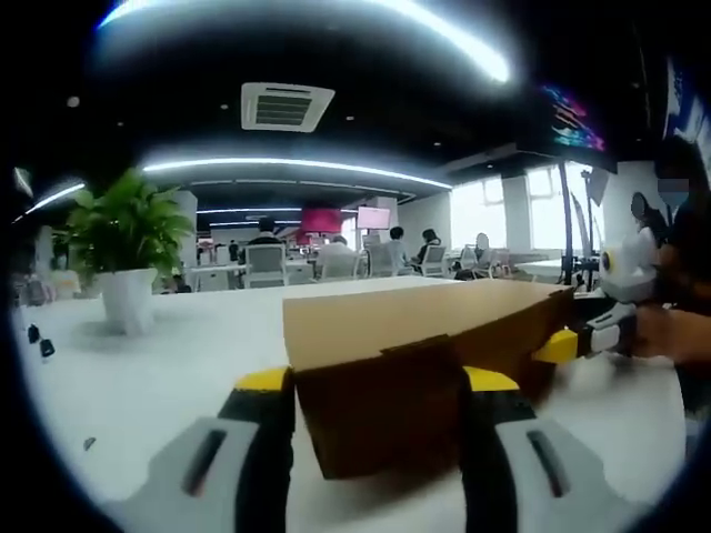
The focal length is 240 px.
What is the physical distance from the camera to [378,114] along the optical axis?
256.4 centimetres

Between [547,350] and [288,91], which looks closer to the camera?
[547,350]

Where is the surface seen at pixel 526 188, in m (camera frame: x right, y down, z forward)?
(3.222, -1.725, 3.951)

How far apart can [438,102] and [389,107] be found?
0.621 metres

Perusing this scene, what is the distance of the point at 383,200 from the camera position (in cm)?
595.2

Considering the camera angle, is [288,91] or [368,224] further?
[368,224]

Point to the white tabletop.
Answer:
(146,389)

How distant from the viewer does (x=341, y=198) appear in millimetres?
5734

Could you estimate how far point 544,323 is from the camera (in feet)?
0.525

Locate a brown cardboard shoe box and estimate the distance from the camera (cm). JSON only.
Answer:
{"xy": [422, 355], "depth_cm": 10.7}

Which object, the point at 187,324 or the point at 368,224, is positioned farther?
the point at 368,224

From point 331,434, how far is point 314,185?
5.505 m

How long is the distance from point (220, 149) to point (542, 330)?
12.666ft

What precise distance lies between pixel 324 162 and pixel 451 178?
299.9 centimetres

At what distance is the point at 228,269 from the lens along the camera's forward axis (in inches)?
98.57

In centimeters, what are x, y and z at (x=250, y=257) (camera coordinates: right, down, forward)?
(-127.1, -13.8, 220.6)

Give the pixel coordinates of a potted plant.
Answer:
[121, 251]

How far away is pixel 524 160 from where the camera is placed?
3.637 metres

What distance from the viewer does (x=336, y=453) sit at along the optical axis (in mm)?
96

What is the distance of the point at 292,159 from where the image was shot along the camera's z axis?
3.452 metres
